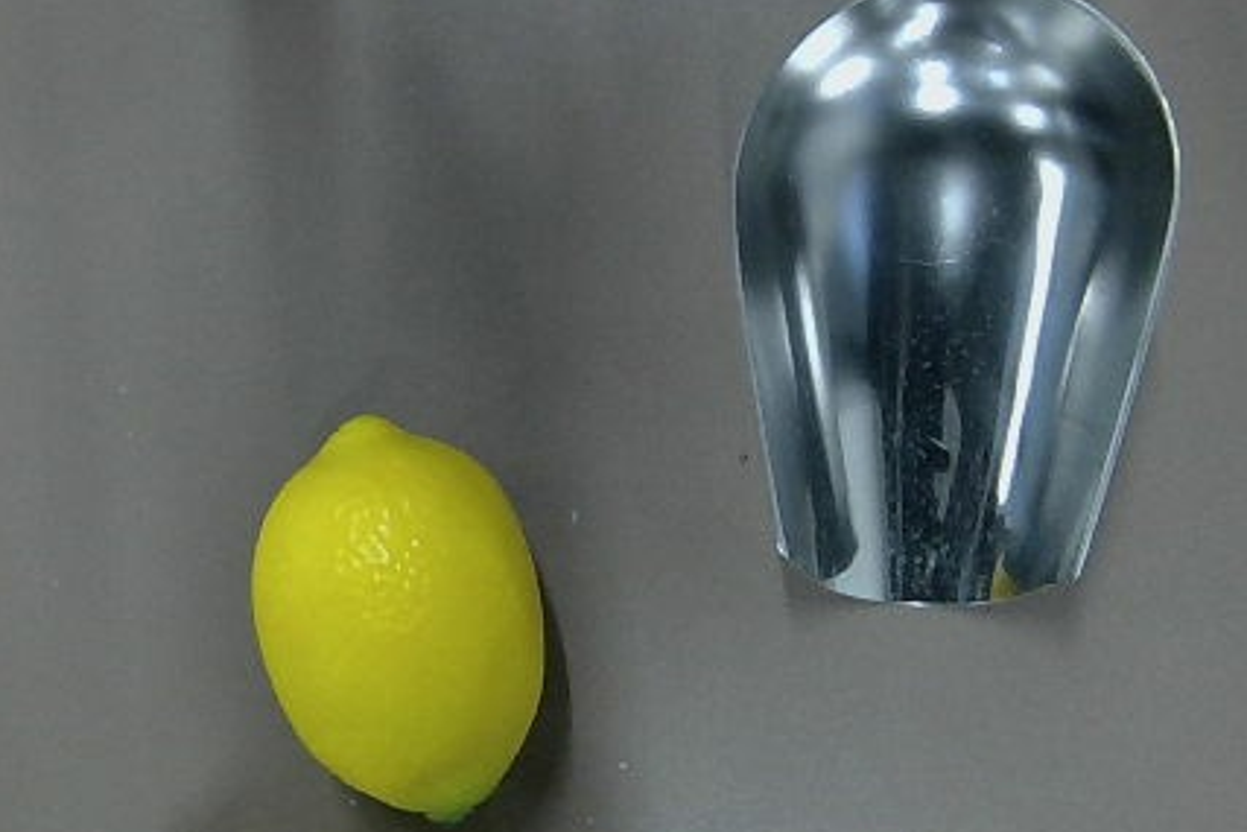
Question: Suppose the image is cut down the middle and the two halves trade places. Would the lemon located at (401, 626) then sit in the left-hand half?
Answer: No

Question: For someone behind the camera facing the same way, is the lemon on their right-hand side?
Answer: No

